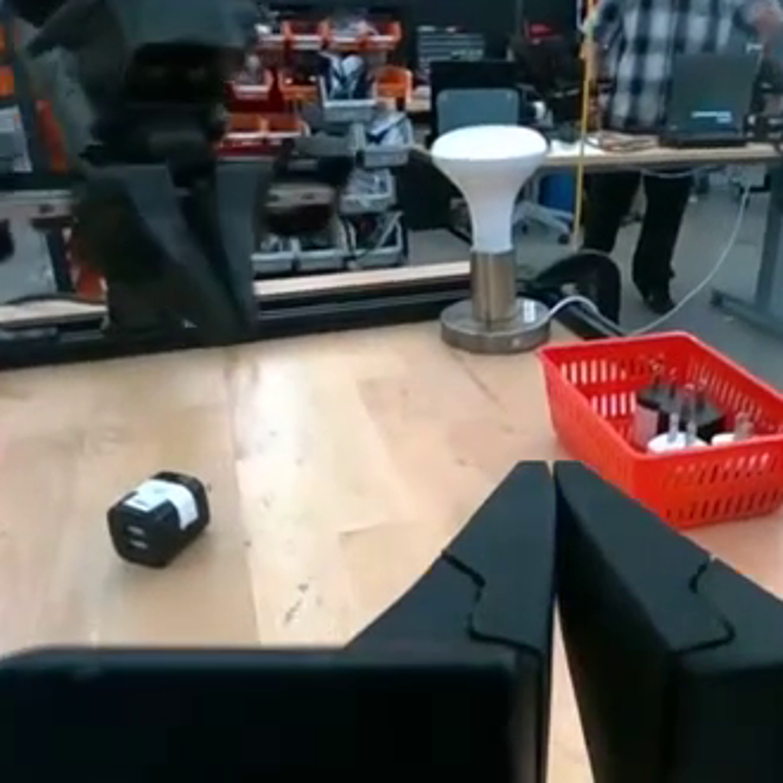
Operator: Say someone nudges the black cube adapter straight away from the middle of the picture. Would it slide right or left?
A: left
B: right
Robot: A
Operator: With sorted(objs, key=lambda o: -o.x), would the black cube adapter appear before or after a detection at the image's centre column?
A: before
B: after
Robot: B
